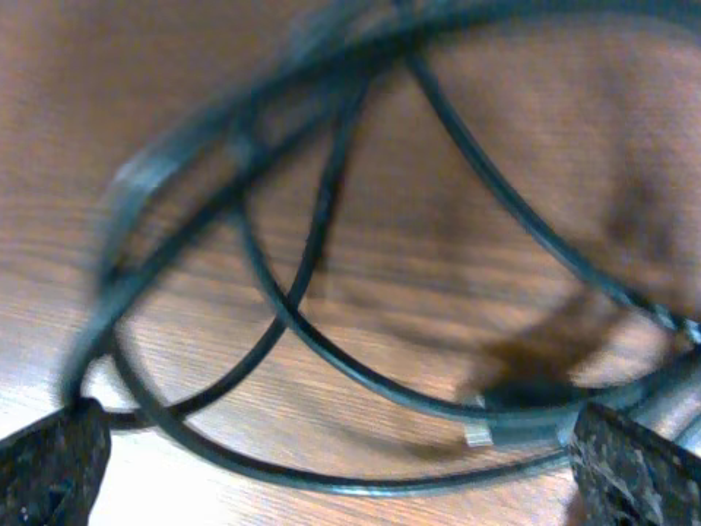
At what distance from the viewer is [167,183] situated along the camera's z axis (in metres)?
0.202

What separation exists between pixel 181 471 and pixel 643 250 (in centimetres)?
19.4

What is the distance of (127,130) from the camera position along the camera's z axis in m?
0.209

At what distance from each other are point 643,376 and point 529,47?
0.109 m

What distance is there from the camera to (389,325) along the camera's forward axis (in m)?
0.171

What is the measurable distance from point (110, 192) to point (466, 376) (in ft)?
0.566

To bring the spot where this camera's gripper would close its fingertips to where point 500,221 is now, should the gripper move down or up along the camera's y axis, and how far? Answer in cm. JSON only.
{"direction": "up", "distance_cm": 4.8}

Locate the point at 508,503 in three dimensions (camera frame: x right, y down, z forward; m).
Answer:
(0.052, 0.080, 0.157)

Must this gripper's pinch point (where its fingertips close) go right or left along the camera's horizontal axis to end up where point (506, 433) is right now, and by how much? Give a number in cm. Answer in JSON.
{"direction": "right", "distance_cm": 5.3}

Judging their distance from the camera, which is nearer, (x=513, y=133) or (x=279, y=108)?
(x=513, y=133)

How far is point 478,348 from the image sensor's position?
0.528ft

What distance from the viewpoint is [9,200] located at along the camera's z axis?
0.234 m

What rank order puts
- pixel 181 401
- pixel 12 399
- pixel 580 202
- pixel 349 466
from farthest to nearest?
pixel 12 399 → pixel 181 401 → pixel 349 466 → pixel 580 202

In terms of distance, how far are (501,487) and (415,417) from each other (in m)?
0.035

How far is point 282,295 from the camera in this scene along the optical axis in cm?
17.8

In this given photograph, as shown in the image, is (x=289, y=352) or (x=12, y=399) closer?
(x=289, y=352)

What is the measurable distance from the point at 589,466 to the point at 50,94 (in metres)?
0.263

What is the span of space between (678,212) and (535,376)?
0.214 ft

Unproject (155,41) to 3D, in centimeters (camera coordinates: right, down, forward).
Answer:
(-8.5, -9.7, 20.4)

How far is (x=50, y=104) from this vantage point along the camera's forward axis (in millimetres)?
225

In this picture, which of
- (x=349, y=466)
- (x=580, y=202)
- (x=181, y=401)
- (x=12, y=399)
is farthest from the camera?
(x=12, y=399)

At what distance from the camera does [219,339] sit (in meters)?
0.194

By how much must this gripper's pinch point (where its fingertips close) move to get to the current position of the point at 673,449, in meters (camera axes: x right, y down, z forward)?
(0.052, -0.006, -0.022)

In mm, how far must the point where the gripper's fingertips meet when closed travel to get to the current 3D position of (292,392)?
92

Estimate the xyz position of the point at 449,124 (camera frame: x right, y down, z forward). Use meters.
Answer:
(0.034, -0.047, 0.162)

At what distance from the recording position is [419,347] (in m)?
0.167

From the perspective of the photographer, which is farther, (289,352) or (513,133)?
(289,352)
